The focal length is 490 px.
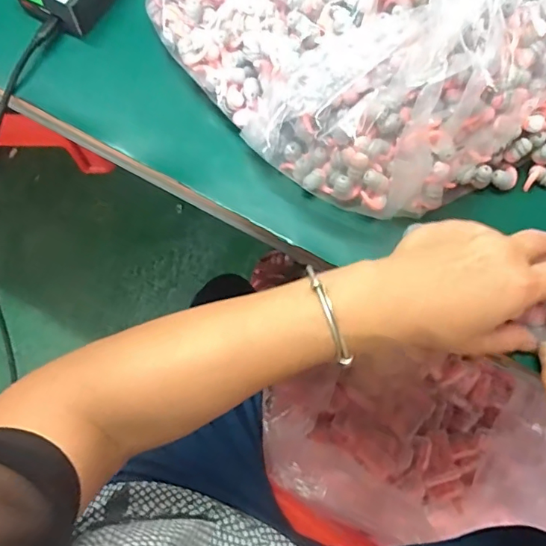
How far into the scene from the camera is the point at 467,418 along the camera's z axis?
0.82 meters

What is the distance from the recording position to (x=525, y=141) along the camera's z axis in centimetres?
36.6

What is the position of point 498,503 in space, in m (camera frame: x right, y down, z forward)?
(0.347, 0.354, 0.783)

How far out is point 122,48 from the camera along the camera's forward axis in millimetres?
402

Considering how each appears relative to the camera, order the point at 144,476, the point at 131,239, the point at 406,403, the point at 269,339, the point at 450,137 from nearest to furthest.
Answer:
the point at 269,339
the point at 450,137
the point at 144,476
the point at 406,403
the point at 131,239

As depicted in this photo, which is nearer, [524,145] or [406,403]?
[524,145]

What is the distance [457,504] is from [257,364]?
663mm

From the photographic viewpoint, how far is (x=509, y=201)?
38.3cm

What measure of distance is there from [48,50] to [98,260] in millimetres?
725

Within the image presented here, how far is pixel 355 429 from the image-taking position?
779mm

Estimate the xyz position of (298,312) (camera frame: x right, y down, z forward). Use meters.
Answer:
(0.014, 0.023, 0.286)

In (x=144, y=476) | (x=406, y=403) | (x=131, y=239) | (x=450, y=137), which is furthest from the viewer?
(x=131, y=239)

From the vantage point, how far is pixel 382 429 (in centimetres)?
77.2

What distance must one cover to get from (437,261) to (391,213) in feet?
0.23

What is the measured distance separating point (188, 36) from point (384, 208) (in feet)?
0.64

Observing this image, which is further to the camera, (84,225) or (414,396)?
(84,225)

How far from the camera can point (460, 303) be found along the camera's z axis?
0.29 meters

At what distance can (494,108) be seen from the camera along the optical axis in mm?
352

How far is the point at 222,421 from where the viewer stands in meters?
0.49

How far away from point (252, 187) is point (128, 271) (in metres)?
0.77

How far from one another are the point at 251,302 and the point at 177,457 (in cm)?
23.4

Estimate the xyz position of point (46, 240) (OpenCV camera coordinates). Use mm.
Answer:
(-504, -73, 1072)

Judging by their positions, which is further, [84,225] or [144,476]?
[84,225]
